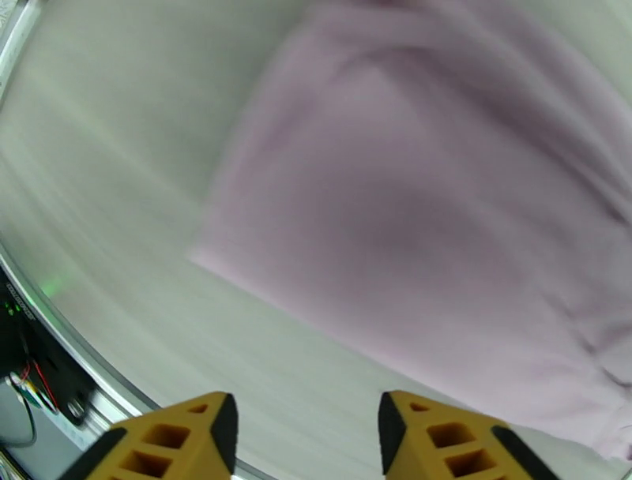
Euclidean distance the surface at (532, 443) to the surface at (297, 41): 298 mm
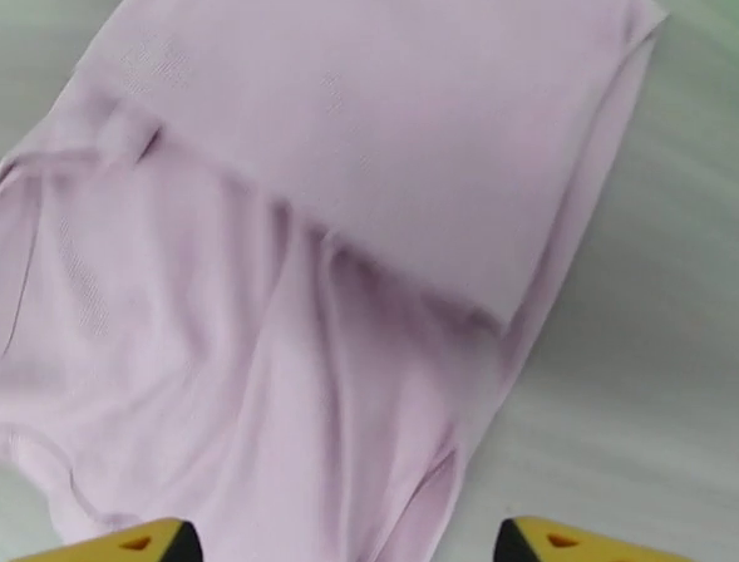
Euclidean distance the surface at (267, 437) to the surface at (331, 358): 41 mm
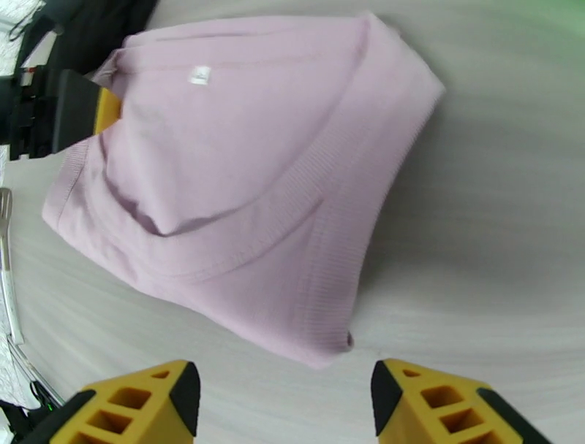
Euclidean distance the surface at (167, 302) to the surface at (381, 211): 152 mm
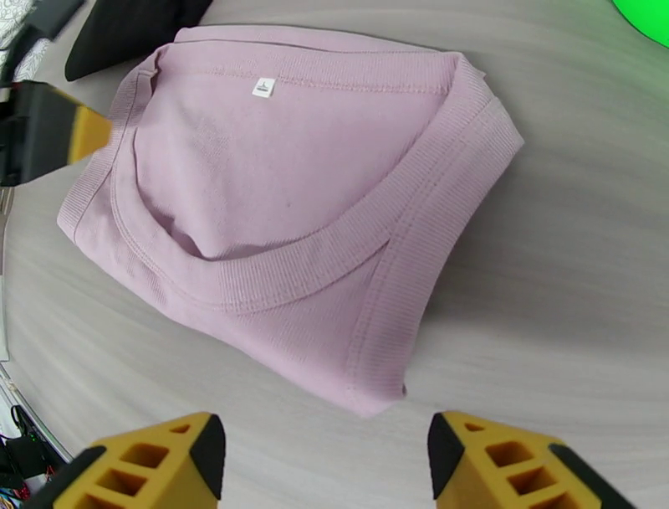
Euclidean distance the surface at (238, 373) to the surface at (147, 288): 77 mm
